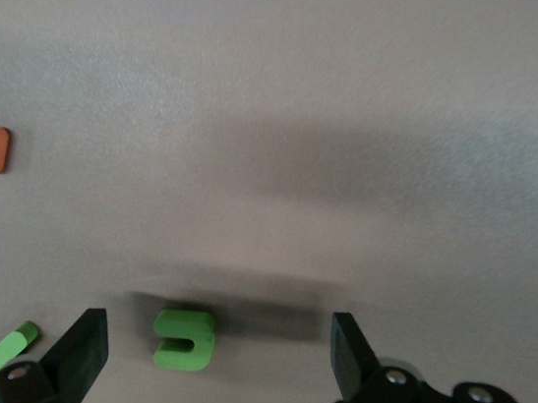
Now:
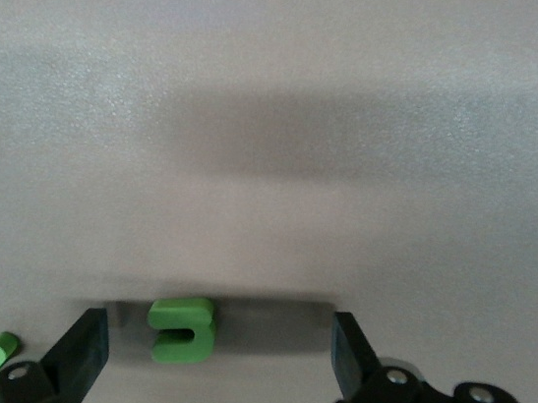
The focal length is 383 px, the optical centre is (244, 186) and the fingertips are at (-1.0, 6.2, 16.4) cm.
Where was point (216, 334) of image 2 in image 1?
[215, 346]
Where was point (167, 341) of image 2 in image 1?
[169, 349]
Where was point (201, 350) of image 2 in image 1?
[199, 360]
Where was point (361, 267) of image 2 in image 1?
[364, 286]
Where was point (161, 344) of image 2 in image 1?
[163, 351]
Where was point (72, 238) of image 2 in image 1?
[96, 244]
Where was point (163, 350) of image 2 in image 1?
[165, 356]
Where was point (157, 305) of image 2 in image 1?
[163, 314]
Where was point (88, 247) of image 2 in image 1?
[109, 253]
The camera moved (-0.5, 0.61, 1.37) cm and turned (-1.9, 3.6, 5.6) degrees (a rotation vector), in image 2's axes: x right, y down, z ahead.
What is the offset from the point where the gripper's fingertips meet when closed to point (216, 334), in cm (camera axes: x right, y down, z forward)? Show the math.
Same point in image 1: (215, 346)
Lens distortion: small, but the shift is too small to rely on once the turn is undone
Estimated depth ≈ 15.2 cm
Right of the camera = (x - centre x) * depth / focal length = (216 - 244) * 15.2 / 383 = -1.1 cm
Down from the camera = (y - centre y) * depth / focal length = (334 - 186) * 15.2 / 383 = 5.9 cm
Offset = (right, down, depth) - fingertips = (-1.1, 5.9, 15.2) - (-1.0, 6.2, 16.4) = (-0.1, -0.3, -1.2) cm
Is that point where the fingertips would close? yes
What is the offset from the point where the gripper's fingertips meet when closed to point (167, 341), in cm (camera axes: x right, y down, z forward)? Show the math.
Same point in image 1: (169, 349)
Lens distortion: small
Corrected for the turn = (169, 349) rotated by (1.9, -3.6, -5.6) degrees = (161, 344)
Disparity in x = 161 - 167 = -6 px, too small to triangulate
Estimated depth ≈ 14.6 cm
Right of the camera = (x - centre x) * depth / focal length = (167 - 244) * 14.6 / 383 = -2.9 cm
Down from the camera = (y - centre y) * depth / focal length = (341 - 186) * 14.6 / 383 = 5.9 cm
Offset = (right, down, depth) - fingertips = (-2.9, 5.9, 14.6) - (-1.0, 6.2, 16.4) = (-1.9, -0.3, -1.8) cm
Is that point where the fingertips would close? yes
